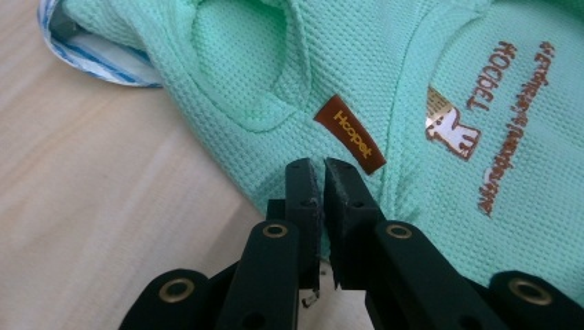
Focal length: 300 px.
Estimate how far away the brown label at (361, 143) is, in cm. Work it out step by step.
Physical span ≈ 2.7 cm
Endpoints: (324, 104), (382, 165)
Span in the image = √((382 − 324)² + (165 − 104)²) = 84 px
Depth = focal length × physical span ÷ span in the image = 300 × 2.7 ÷ 84 = 9.6 cm
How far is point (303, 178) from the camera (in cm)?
8.6
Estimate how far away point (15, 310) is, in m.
0.095
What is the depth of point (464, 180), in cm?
10.1
